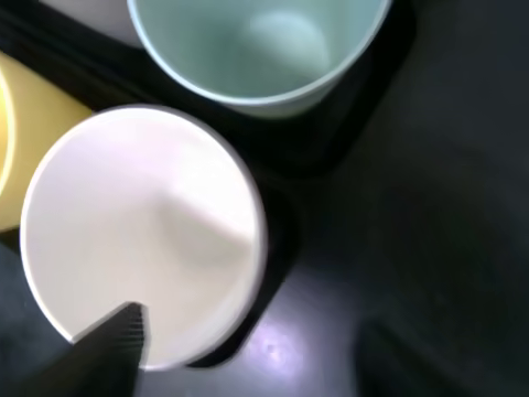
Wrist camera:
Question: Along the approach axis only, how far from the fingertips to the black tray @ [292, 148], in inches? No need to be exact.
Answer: 4 inches

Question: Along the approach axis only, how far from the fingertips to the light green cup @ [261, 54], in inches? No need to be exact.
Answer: 5 inches

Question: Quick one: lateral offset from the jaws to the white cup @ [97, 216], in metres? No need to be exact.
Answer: Left by 0.05 metres

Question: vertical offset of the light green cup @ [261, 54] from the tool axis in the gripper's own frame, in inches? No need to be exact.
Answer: Up by 2 inches

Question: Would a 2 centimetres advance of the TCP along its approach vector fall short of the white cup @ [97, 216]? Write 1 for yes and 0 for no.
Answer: 1

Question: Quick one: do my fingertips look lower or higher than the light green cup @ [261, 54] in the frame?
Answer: Lower

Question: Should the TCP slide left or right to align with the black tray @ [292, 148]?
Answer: Right

